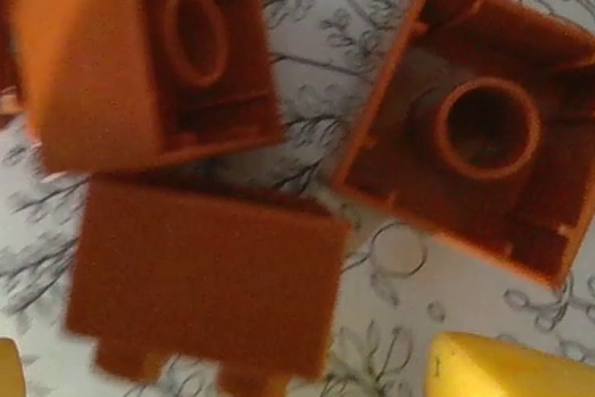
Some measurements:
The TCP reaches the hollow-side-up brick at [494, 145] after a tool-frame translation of 0.038 metres to the right, 0.033 metres up and 0.008 metres forward.
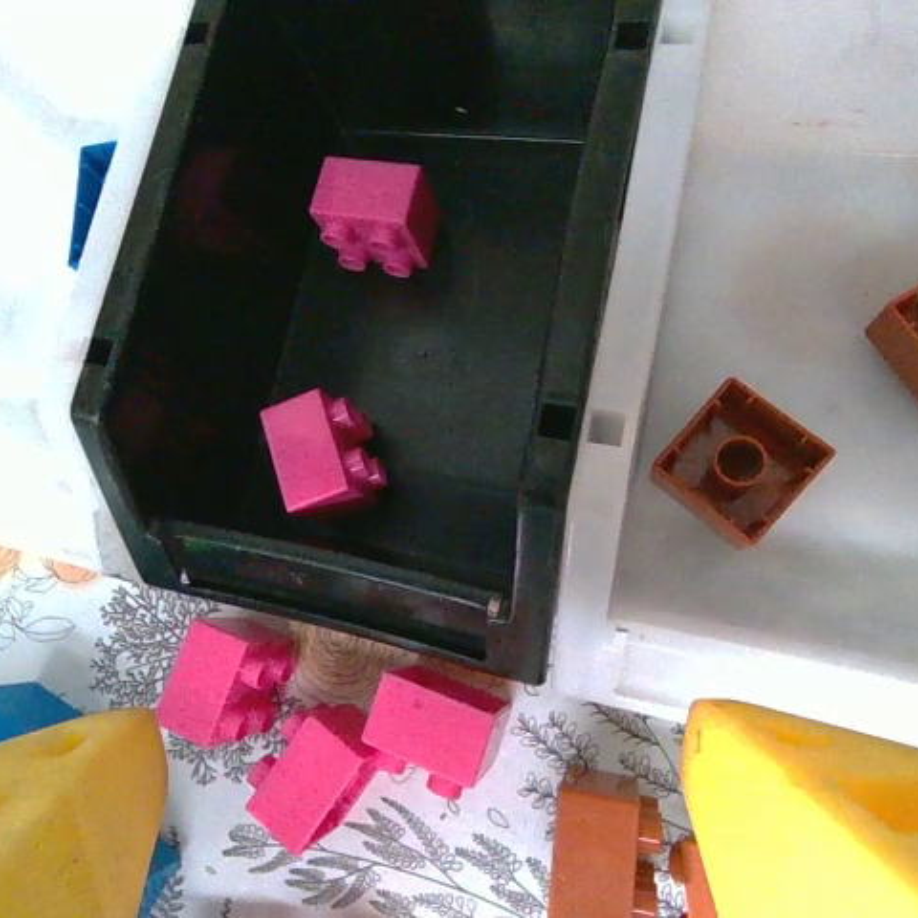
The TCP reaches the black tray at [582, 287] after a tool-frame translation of 0.034 metres to the right, 0.038 metres up and 0.086 metres forward.
